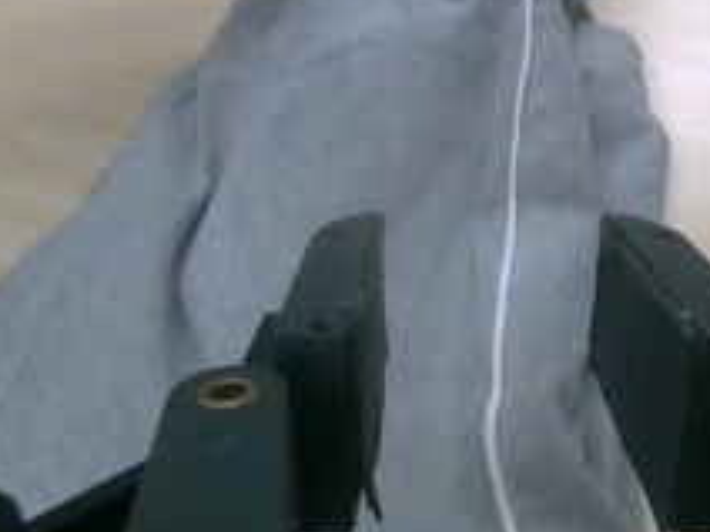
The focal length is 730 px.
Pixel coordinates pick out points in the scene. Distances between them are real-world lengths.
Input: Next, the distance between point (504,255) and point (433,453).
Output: Around 6.4 centimeters.
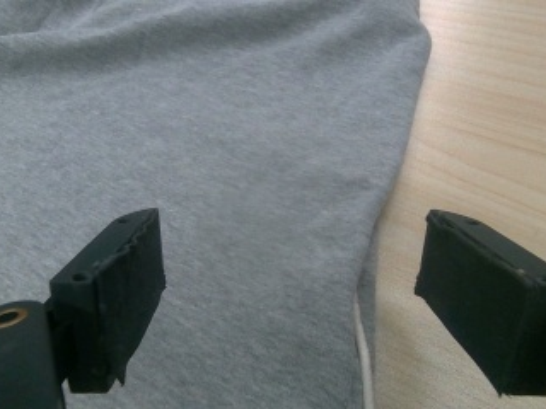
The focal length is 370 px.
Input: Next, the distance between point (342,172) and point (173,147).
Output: Around 7.9 centimeters.
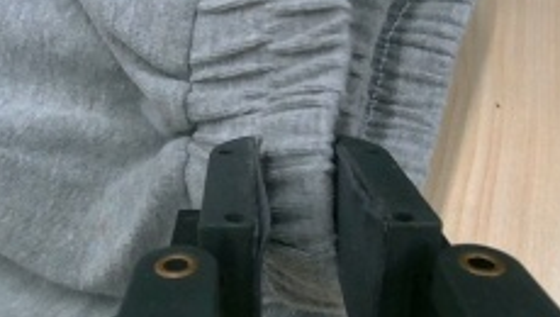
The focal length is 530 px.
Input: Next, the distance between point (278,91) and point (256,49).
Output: Around 1.1 centimeters.
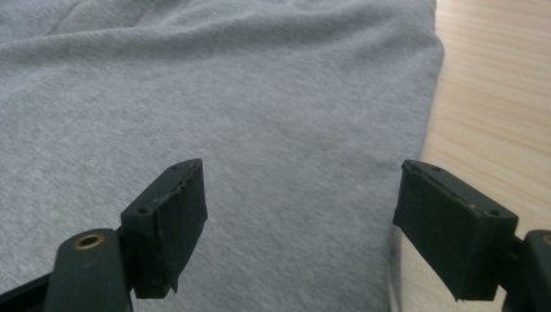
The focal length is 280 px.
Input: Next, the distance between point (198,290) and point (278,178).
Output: Around 6.3 centimeters.
